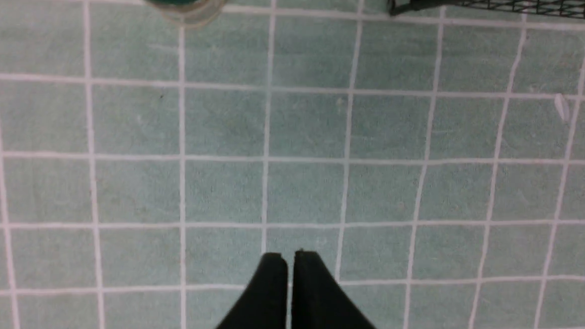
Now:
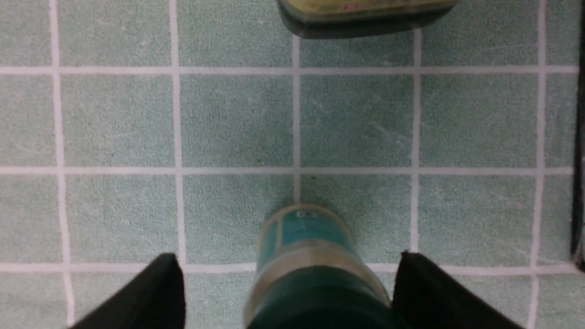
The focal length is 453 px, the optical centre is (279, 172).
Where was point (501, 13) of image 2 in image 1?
out of view
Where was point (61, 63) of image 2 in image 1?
out of view
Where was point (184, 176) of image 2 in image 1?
out of view
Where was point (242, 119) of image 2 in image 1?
out of view
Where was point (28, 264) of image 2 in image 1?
out of view
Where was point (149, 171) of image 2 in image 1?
out of view
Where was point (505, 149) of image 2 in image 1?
out of view
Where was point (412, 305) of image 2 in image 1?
on the gripper
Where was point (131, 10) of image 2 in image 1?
out of view
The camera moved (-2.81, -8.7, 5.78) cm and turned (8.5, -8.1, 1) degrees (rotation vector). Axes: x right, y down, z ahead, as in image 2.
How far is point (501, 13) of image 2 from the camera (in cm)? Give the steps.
Match in image 1: out of view, so can't triangulate
Depth: about 18.8 cm
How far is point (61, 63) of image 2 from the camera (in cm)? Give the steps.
Match in image 1: out of view, so can't triangulate
Depth: about 19.1 cm
